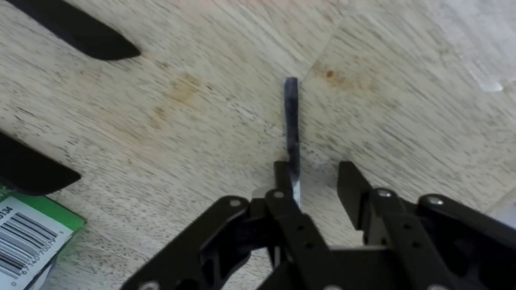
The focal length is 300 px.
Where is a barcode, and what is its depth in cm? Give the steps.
Pixel: (27, 238)
Endpoints: (4, 274), (35, 220)
Size in pixels = sqrt((35 - 4)^2 + (274 - 220)^2) = 62 px
True size: about 3.1 cm
Depth = focal length * true size / size in pixels = 300 * 3.1 / 62 = 15.0 cm
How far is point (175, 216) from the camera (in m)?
0.19
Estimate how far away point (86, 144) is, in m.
0.17
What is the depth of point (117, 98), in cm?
15.5
